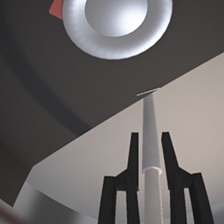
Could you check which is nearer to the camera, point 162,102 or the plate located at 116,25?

plate located at 116,25

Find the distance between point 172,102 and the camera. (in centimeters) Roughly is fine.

122

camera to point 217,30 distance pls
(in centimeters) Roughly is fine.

24

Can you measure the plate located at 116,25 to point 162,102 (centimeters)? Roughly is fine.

105

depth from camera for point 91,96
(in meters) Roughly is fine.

0.43

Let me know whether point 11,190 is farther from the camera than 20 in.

Yes.

